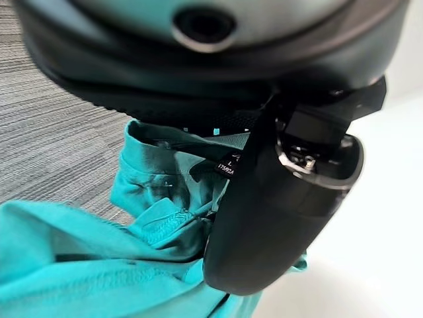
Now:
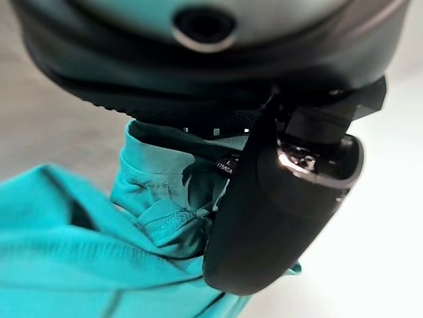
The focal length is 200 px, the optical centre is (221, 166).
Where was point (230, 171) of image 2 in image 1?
moved
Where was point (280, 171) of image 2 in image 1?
on the gripper
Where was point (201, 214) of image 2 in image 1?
moved
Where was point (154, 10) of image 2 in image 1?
on the gripper
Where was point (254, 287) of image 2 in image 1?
on the gripper
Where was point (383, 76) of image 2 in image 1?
on the gripper
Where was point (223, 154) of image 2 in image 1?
moved
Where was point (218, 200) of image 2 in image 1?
moved
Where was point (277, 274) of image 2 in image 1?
on the gripper
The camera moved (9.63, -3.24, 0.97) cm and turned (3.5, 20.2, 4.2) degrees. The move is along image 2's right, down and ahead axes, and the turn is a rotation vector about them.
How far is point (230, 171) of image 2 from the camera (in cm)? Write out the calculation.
Same point in image 1: it moved, so can't triangulate
Depth by eye ≈ 9.4 cm
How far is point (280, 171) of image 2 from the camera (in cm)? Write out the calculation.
Same point in image 1: it moves with the camera, so can't triangulate
Depth by eye ≈ 5.1 cm
